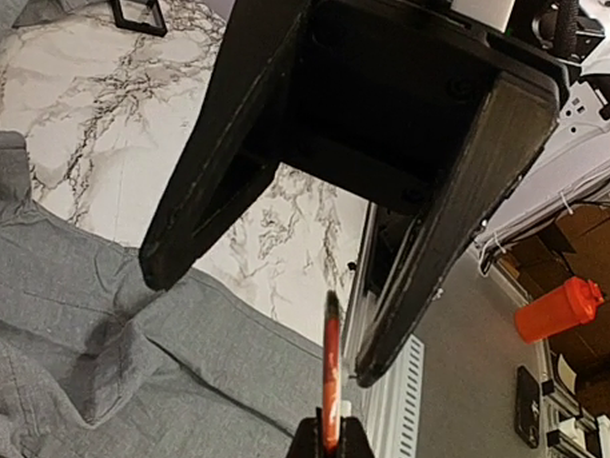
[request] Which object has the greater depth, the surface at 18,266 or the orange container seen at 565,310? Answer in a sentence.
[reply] Of the pair the surface at 18,266 and the orange container seen at 565,310, the one farther out is the orange container seen at 565,310.
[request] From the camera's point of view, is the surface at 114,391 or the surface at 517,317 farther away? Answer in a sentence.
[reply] Of the surface at 517,317 and the surface at 114,391, the more distant from the viewpoint is the surface at 517,317.
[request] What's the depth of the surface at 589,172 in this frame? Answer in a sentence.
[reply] Relative to the camera, the surface at 589,172 sits at a depth of 67.3 centimeters.
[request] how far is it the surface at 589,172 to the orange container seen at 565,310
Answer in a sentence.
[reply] The orange container seen at 565,310 lies at a distance from the surface at 589,172 of about 25.3 centimeters.
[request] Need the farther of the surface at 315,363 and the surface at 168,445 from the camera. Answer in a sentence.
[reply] Of the surface at 315,363 and the surface at 168,445, the more remote from the camera is the surface at 315,363.
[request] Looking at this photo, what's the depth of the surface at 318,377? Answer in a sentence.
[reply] The surface at 318,377 has a depth from the camera of 41.2 centimeters.
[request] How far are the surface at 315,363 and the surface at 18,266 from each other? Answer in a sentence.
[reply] The distance from the surface at 315,363 to the surface at 18,266 is 27.7 centimeters.
